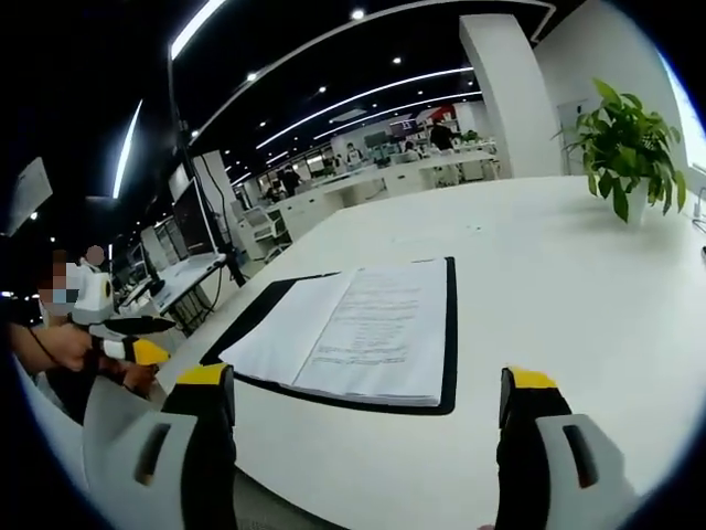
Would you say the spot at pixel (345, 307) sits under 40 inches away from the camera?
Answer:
yes
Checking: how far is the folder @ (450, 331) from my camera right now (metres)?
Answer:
0.279 metres
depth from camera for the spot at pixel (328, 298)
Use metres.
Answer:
0.445 metres
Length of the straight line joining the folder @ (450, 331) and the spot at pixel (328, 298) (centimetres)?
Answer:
24.6 centimetres
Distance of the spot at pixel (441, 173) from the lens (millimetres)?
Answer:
4235 millimetres
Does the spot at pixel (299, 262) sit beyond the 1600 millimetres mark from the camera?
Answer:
no
